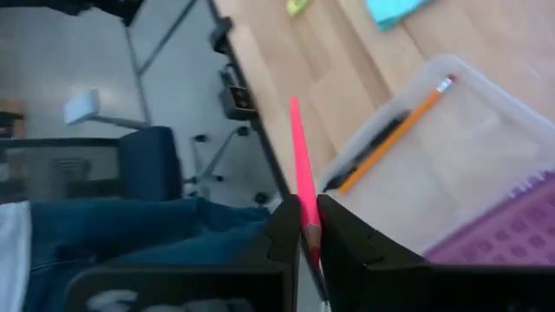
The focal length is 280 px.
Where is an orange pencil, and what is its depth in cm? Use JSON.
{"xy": [432, 99], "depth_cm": 29.0}
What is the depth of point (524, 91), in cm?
25.0
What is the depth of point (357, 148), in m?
0.327
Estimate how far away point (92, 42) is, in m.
3.033
